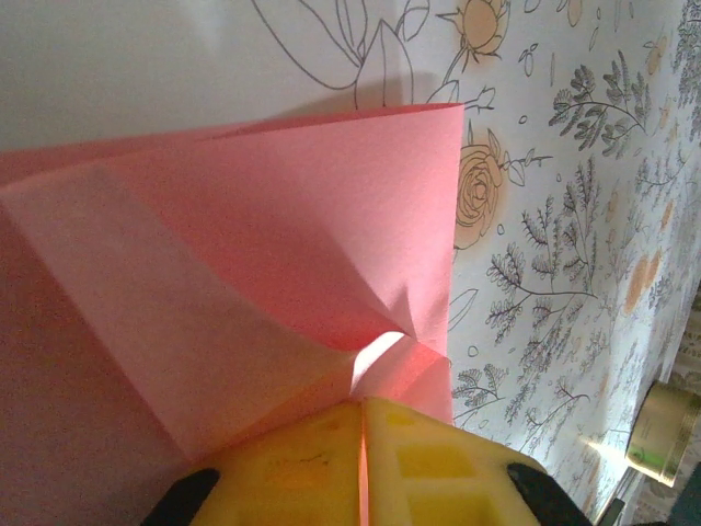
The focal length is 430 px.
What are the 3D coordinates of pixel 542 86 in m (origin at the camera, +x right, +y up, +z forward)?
(0.052, 0.049, 0.117)

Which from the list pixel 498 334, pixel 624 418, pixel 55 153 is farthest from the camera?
pixel 624 418

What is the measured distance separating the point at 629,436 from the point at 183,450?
1.613ft

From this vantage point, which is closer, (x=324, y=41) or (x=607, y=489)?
(x=324, y=41)

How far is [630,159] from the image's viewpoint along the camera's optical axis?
0.630ft

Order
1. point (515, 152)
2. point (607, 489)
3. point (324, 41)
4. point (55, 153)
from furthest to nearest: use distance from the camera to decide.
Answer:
point (607, 489) > point (515, 152) > point (324, 41) > point (55, 153)

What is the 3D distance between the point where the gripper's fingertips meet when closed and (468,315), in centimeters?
4.5

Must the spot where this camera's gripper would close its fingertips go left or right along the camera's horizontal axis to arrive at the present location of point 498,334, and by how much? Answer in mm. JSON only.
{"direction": "right", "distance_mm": 45}

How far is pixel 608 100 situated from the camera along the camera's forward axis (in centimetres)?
15.4

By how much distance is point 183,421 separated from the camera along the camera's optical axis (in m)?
0.064

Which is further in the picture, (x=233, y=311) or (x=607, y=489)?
(x=607, y=489)

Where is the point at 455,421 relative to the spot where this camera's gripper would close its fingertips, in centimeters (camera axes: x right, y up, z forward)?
(2.9, -1.5, 3.8)

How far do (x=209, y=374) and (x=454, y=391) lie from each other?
8.3cm

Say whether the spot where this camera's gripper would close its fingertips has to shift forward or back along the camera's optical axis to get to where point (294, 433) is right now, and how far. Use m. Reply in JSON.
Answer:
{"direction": "back", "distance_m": 0.019}

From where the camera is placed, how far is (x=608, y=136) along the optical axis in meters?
0.164

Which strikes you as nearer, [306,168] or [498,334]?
[306,168]

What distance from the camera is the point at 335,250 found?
0.248 ft

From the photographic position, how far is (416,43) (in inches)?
3.12

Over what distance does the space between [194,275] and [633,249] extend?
0.835 ft

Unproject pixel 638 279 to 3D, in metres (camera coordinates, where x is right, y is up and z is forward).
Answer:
(0.180, -0.010, 0.268)

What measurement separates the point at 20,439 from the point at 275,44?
6.0 centimetres

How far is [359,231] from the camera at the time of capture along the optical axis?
7.8 cm

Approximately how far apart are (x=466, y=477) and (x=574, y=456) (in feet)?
0.851

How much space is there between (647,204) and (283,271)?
246 millimetres

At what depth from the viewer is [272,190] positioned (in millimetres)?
63

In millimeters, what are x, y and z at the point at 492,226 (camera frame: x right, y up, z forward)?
(38, 10, 117)

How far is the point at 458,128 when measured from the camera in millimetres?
91
